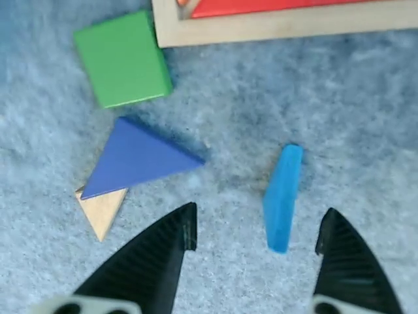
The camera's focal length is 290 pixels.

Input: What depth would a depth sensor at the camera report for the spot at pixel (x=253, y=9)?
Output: The depth at the spot at pixel (x=253, y=9) is 110 mm.
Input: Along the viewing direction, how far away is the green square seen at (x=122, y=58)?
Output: The green square seen at (x=122, y=58) sits 127 mm from the camera.
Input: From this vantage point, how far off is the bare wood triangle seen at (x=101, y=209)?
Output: The bare wood triangle seen at (x=101, y=209) sits 164 mm from the camera.
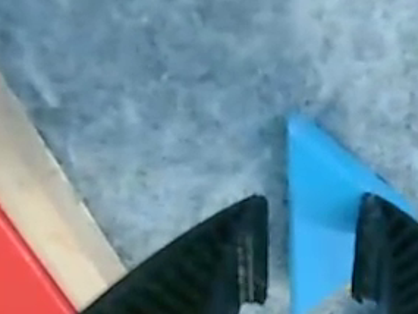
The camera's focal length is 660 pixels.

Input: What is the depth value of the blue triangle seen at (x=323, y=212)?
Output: The distance from the camera to the blue triangle seen at (x=323, y=212) is 126 mm.
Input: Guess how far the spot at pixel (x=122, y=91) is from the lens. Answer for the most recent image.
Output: Seen from the camera, the spot at pixel (x=122, y=91) lies at a depth of 124 mm.
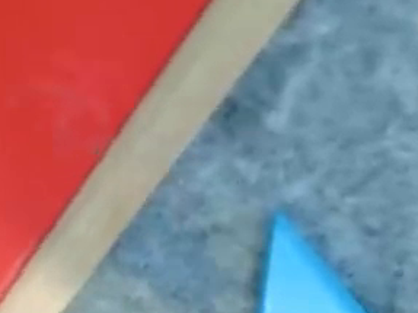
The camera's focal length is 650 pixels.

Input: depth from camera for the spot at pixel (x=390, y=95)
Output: Looking through the camera, the spot at pixel (x=390, y=95) is about 106 mm away.
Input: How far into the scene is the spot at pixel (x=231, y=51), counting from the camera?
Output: From the look of it, the spot at pixel (x=231, y=51) is 98 mm from the camera.
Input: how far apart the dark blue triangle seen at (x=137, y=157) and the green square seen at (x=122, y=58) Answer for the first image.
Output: The dark blue triangle seen at (x=137, y=157) and the green square seen at (x=122, y=58) are 46 mm apart.
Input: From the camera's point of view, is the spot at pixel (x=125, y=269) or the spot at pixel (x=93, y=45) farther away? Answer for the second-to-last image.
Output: Comparing how far the spot at pixel (x=93, y=45) and the spot at pixel (x=125, y=269) are from the camera, the farther is the spot at pixel (x=125, y=269).
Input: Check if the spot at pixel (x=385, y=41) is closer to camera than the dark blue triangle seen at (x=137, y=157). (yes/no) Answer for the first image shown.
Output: yes
